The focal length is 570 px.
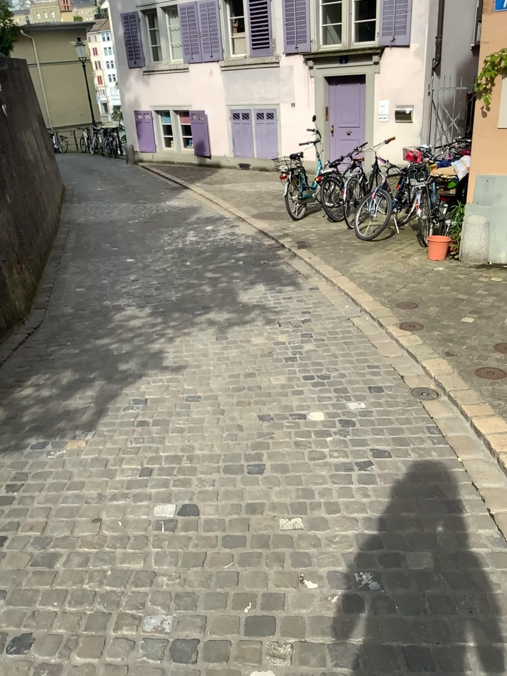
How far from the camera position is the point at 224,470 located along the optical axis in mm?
2744

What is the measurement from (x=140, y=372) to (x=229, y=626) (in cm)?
225

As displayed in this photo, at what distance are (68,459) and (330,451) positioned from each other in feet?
4.35

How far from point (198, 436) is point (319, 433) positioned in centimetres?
66

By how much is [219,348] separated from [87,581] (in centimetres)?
233

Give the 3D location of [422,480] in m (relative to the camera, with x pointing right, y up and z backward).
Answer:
(0.79, -0.69, -2.62)

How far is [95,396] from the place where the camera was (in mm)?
3559

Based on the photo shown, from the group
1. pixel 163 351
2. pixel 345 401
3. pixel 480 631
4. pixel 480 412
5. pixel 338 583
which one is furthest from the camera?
pixel 163 351

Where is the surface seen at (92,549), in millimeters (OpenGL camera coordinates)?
(-629, -860, -2227)

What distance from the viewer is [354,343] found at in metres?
4.21

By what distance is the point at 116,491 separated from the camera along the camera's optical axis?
2596mm

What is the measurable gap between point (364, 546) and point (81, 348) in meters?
2.84

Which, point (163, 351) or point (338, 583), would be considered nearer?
point (338, 583)

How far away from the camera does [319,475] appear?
269 centimetres

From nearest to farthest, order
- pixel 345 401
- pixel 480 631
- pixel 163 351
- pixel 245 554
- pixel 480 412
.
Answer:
pixel 480 631 → pixel 245 554 → pixel 480 412 → pixel 345 401 → pixel 163 351

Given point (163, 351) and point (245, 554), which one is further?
point (163, 351)

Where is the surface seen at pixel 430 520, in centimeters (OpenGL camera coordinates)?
(74, -79, -235)

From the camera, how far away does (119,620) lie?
1892 millimetres

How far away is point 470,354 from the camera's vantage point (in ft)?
12.5

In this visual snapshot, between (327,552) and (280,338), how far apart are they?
7.64 ft

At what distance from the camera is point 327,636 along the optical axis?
182 cm

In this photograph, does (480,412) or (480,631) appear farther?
(480,412)

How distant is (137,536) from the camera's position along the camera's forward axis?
230 cm
